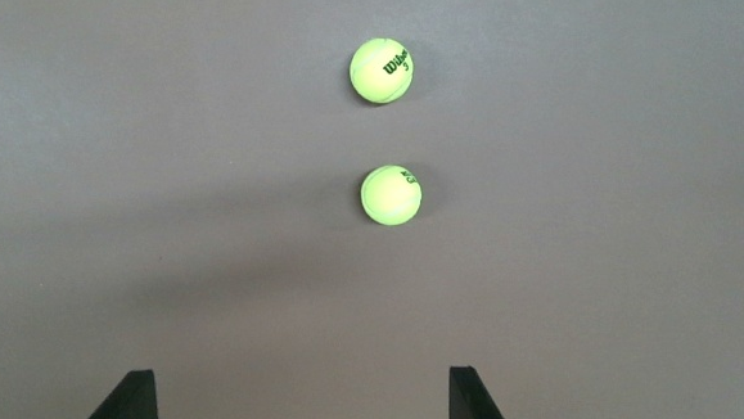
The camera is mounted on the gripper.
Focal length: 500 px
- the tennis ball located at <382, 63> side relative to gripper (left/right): right
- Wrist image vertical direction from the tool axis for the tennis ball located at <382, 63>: up
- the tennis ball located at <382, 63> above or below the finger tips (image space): above
